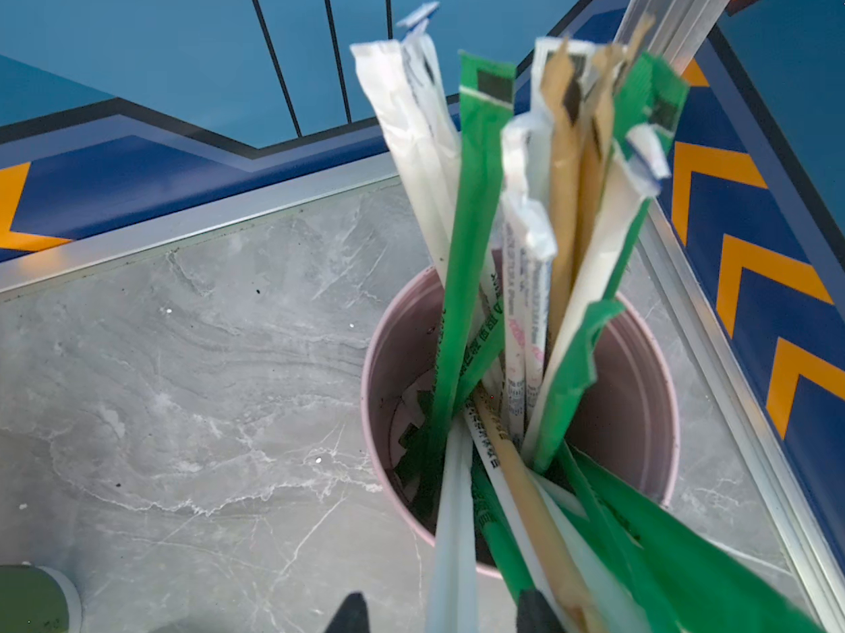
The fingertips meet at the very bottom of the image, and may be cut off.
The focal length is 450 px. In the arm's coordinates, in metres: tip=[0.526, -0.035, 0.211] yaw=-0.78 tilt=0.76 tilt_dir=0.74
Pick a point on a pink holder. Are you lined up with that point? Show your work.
Pink holder: pixel (631, 396)
Where the gripper would land if it went straight down: (445, 606)
Error right in the image ≈ 0.072 m
Error up in the image ≈ 0.058 m
Image right, in the arm's axes = (cos(yaw), sin(yaw)) = (cos(-0.78), sin(-0.78)) = (0.711, -0.703)
Image up, in the arm's axes = (-sin(yaw), cos(yaw)) = (0.703, 0.711)
Move = error right * image right + error up * image up = 0.072 * (0.711, -0.703) + 0.058 * (0.703, 0.711) = (0.092, -0.009) m
Target = tip + move = (0.526, -0.035) + (0.092, -0.009) = (0.618, -0.044) m
Length of the move = sqrt(0.092^2 + (-0.009)^2) = 0.092 m
Lined up (within 0.02 m)? 0.092 >= 0.02, so no
